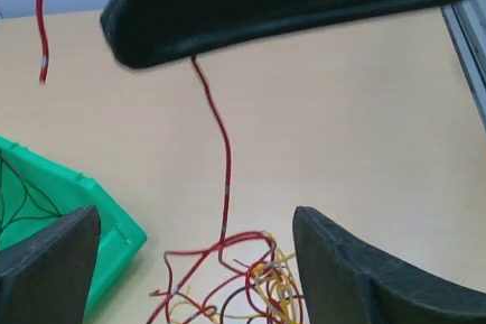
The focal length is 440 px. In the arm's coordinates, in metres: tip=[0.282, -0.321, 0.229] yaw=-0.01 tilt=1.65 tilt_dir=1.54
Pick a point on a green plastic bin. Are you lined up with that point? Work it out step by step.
Green plastic bin: at (6, 191)
Going straight down, the gripper lands at: (195, 214)
Gap right in the picture ≈ -0.232 m
Gap up in the picture ≈ 0.188 m
Picture right, in the arm's axes = (cos(yaw), sin(yaw)) = (cos(-0.01), sin(-0.01)) = (1.000, -0.010)
Picture up, in the arm's axes = (-sin(yaw), cos(yaw)) = (0.010, 1.000)
Move = gap right × picture right + gap up × picture up = -0.232 × (1.000, -0.010) + 0.188 × (0.010, 1.000) = (-0.230, 0.190) m
Target = tip + move = (0.282, -0.321) + (-0.230, 0.190) = (0.052, -0.131) m
Length of the move = √((-0.230)² + 0.190²) = 0.298 m
Lined up (within 0.02 m)? 0.298 ≥ 0.02, so no
